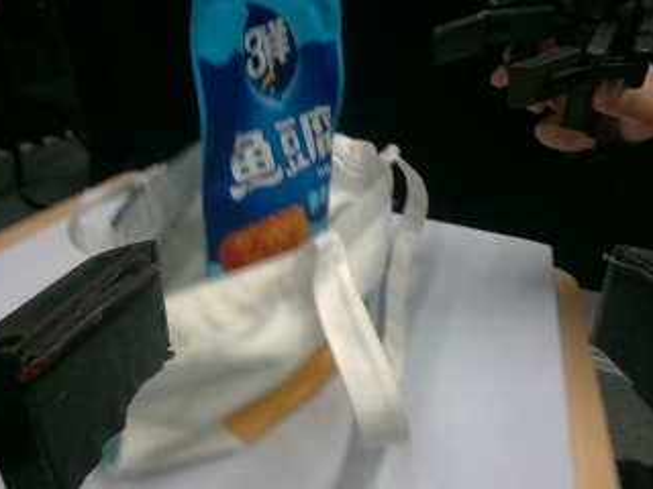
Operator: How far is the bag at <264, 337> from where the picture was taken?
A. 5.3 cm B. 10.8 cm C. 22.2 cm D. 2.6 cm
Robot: C
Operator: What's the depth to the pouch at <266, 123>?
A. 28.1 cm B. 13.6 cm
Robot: A
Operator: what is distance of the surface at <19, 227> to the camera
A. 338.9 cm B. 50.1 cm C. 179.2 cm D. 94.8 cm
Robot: B
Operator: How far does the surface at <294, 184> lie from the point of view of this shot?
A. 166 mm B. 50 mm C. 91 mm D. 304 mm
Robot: D
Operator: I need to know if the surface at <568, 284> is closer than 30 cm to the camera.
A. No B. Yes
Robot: A
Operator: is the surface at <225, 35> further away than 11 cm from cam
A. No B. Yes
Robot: B
